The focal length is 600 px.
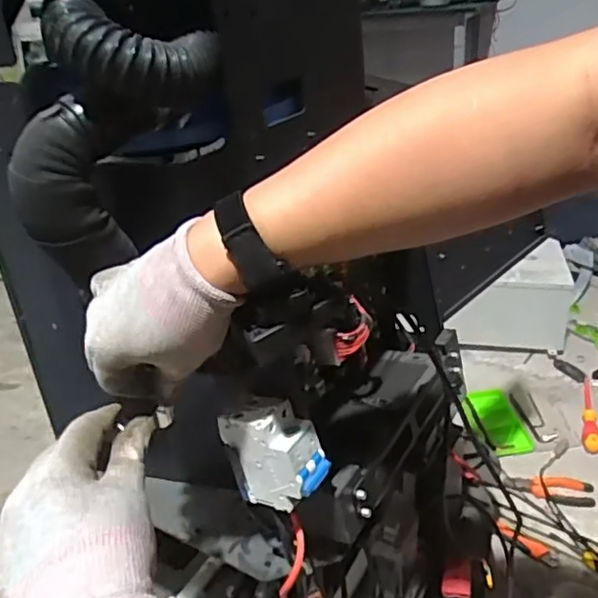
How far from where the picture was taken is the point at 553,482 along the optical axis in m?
1.10

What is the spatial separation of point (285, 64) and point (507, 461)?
0.91 m

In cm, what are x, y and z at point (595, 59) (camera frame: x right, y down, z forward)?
(16.4, -13.3, 31.7)

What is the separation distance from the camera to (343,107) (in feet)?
2.00

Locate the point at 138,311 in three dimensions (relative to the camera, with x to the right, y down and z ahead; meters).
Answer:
(-0.098, 0.007, 0.371)

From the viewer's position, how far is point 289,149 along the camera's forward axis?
0.57 meters

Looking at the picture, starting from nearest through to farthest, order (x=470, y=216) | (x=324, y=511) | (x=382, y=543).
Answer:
1. (x=470, y=216)
2. (x=324, y=511)
3. (x=382, y=543)

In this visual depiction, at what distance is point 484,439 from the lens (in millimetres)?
1163

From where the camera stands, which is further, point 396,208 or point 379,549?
point 379,549

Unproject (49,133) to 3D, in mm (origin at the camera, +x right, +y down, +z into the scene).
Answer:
(-171, -114, 413)

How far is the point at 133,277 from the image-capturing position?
1.248ft

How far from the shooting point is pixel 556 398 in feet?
4.29

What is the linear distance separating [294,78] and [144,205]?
19.2cm

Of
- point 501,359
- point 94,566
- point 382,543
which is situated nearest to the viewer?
point 94,566

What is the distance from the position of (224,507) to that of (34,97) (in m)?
0.40

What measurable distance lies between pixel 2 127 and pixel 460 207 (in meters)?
0.38

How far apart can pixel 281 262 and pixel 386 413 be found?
0.29 metres

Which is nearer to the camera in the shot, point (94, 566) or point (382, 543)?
point (94, 566)

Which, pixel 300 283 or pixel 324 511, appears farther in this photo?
pixel 324 511

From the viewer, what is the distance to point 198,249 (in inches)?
14.59

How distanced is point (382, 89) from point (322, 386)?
1637 millimetres

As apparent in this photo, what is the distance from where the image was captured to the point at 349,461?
1.759 feet

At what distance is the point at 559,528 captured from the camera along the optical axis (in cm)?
100.2
